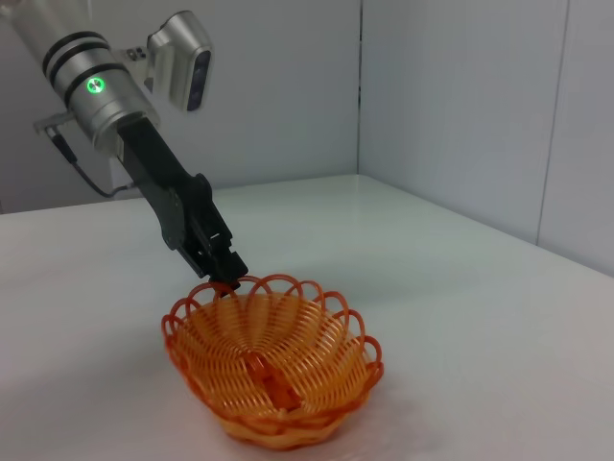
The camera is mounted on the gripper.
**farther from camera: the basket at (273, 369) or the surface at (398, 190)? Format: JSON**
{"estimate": "surface at (398, 190)"}

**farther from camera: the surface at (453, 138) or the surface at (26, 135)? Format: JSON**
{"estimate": "surface at (26, 135)"}

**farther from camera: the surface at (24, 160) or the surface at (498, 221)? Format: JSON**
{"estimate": "surface at (24, 160)"}

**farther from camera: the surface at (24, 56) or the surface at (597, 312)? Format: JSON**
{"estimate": "surface at (24, 56)"}

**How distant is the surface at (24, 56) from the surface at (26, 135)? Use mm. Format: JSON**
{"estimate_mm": 152}

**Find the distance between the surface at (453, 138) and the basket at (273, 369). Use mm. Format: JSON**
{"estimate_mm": 475}

